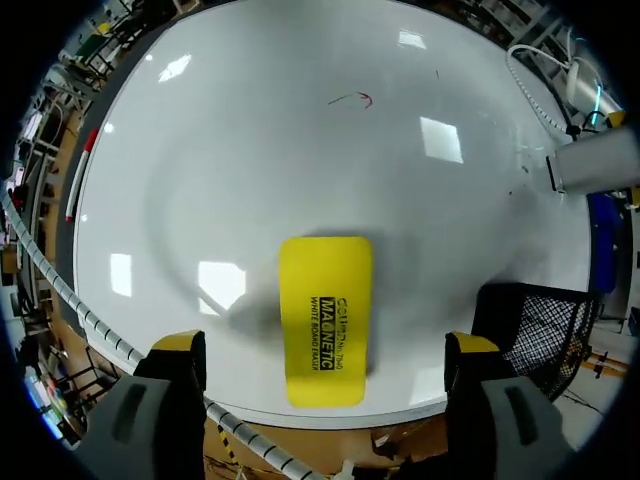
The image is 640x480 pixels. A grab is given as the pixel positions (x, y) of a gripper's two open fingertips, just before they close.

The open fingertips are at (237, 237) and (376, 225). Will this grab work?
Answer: No

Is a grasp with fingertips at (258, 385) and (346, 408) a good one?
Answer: No

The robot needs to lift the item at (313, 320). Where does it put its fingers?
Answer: [[271, 323], [379, 321]]

